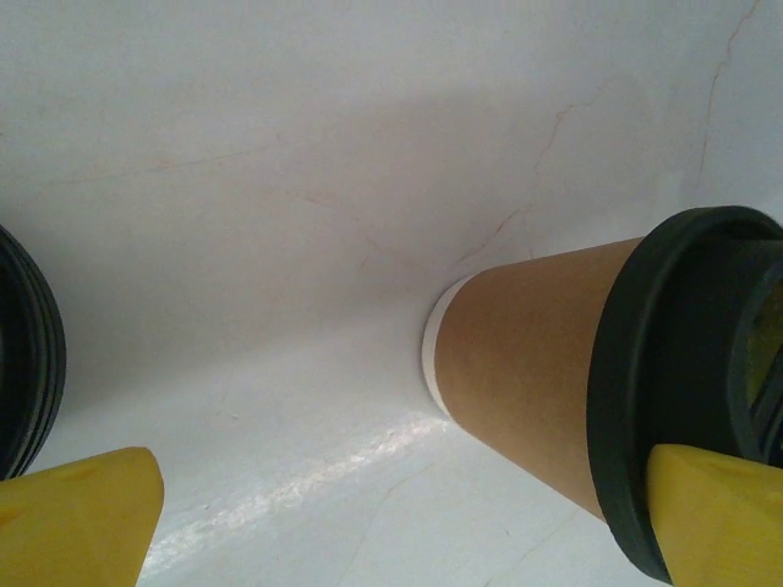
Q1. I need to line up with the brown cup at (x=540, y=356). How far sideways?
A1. right 0.033 meters

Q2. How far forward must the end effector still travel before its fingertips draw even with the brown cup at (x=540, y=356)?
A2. 0.027 meters

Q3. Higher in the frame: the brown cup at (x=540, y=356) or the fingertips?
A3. the brown cup at (x=540, y=356)

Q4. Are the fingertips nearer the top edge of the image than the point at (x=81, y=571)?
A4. yes

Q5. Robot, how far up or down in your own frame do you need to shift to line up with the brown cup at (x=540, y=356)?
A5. up 0.009 meters

